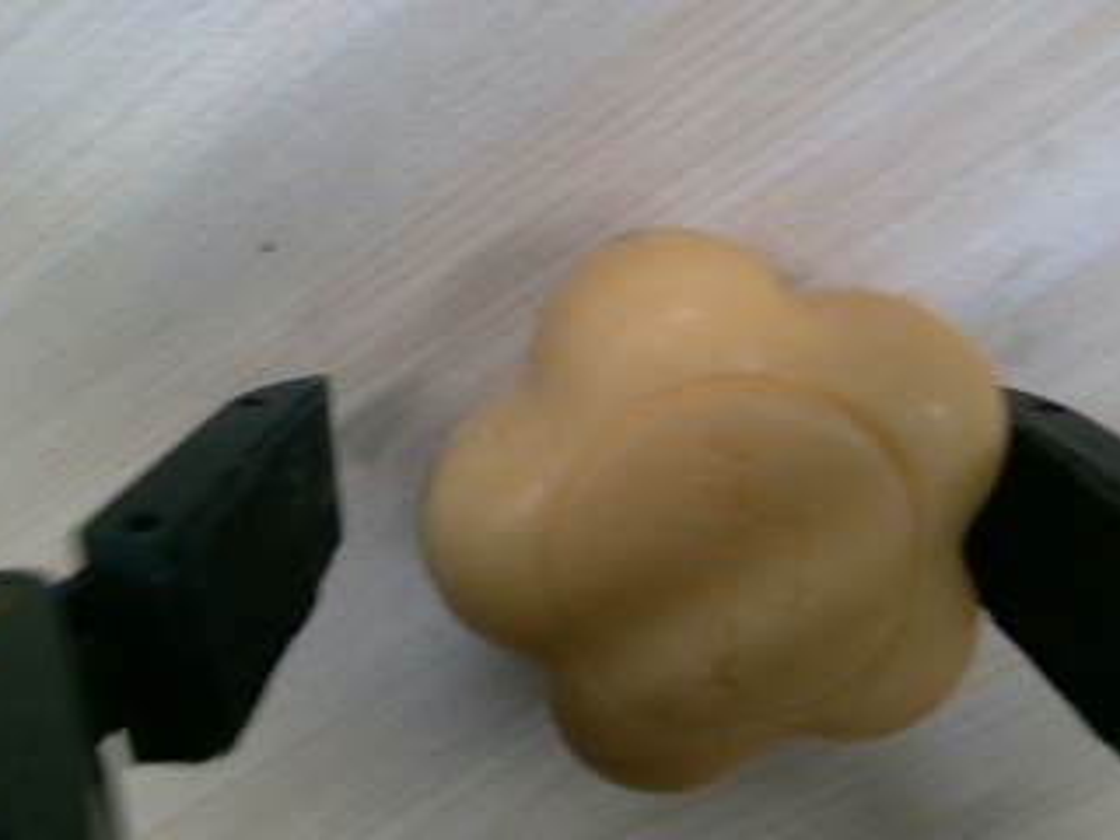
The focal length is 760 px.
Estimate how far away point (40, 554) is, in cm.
11.6
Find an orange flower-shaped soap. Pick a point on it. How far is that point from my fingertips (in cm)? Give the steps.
Where the fingertips would meet: pixel (649, 470), depth ≈ 11.4 cm
Orange flower-shaped soap: pixel (712, 495), depth ≈ 7.6 cm
Forward = object depth - fingertip depth = 7.6 - 11.4 = -3.8 cm
Right of the fingertips ≈ 0.3 cm
Down from the fingertips ≈ 0.0 cm
Straight-line distance = √(forward² + right² + down²) = √((-3.8)² + 0.3² + 0.0²) = 3.8 cm
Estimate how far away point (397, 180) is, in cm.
10.2
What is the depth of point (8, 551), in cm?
11.5
